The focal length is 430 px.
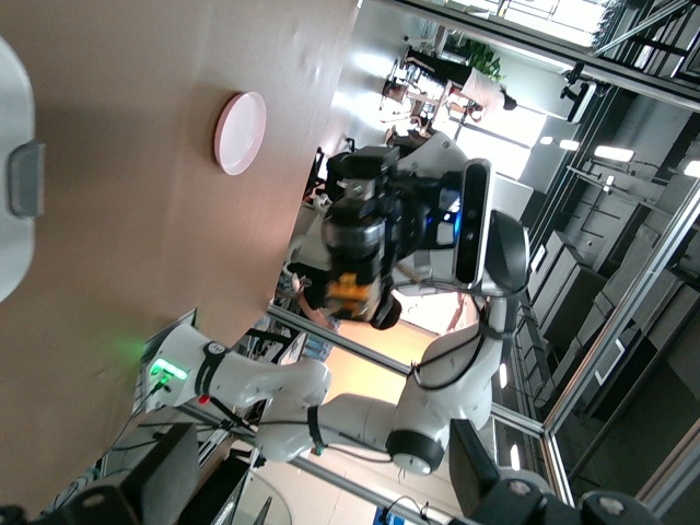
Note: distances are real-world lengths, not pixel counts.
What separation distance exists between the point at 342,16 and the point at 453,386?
110.9 cm

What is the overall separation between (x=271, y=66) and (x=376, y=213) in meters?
0.774

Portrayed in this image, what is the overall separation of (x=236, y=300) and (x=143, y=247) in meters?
0.576

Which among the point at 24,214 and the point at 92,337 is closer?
the point at 24,214

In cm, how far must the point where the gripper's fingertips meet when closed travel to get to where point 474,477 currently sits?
6.5

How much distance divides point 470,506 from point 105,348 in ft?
2.737

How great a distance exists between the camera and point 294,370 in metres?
0.970

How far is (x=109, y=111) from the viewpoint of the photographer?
0.580 metres

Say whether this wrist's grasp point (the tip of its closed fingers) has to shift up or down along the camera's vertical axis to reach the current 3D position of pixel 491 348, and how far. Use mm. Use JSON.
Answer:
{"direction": "down", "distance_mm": 50}

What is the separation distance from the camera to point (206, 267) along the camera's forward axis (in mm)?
1041

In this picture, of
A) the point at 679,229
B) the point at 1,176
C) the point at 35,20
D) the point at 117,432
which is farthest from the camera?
the point at 679,229

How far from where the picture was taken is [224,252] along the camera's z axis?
1110mm

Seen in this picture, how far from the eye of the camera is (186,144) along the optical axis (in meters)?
0.774

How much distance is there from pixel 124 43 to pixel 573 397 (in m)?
1.598

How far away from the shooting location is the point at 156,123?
0.679 metres

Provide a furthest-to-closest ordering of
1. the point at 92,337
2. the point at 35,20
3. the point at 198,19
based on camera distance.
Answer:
the point at 92,337, the point at 198,19, the point at 35,20

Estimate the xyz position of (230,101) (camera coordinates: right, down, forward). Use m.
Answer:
(-0.250, -0.336, 0.853)

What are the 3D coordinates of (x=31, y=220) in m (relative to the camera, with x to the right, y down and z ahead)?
(-0.272, -0.039, 0.354)

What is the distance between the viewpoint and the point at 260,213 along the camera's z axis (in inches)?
49.01

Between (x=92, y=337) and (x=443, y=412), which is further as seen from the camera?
(x=92, y=337)

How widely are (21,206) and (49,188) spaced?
0.769 feet

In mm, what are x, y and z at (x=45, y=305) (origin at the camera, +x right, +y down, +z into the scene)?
(-445, 56, 606)

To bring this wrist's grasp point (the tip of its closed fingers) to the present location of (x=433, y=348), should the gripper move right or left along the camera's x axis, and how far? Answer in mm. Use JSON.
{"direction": "right", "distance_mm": 136}

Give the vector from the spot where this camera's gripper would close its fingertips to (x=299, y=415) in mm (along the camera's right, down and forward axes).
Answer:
(-100, 238, 694)

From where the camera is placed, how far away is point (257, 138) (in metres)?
1.001

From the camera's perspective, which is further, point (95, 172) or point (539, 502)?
point (95, 172)

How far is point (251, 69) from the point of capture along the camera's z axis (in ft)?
2.879
